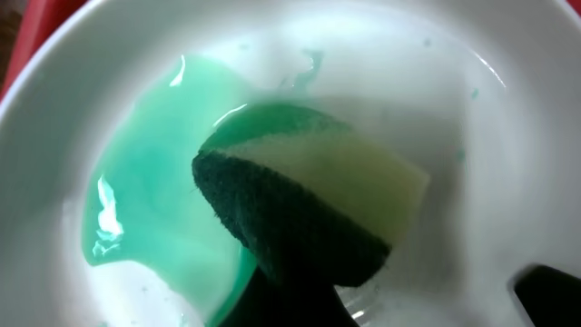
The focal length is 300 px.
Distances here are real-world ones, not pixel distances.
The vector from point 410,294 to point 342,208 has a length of 1.9 inches.
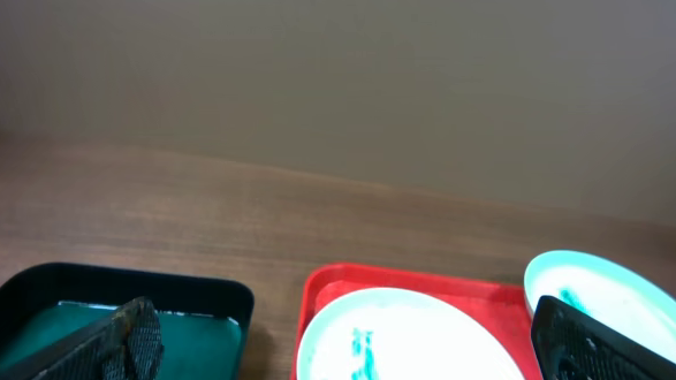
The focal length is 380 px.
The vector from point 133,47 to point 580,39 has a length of 25.9 inches.
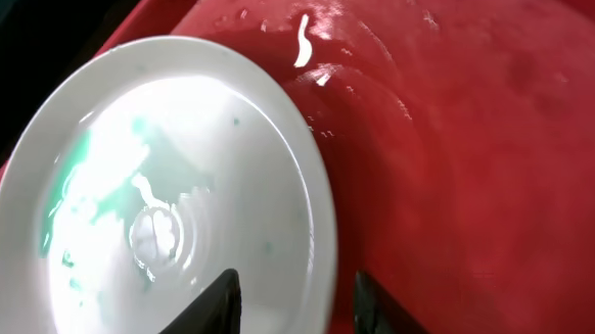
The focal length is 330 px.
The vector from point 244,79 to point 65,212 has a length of 4.6 inches.
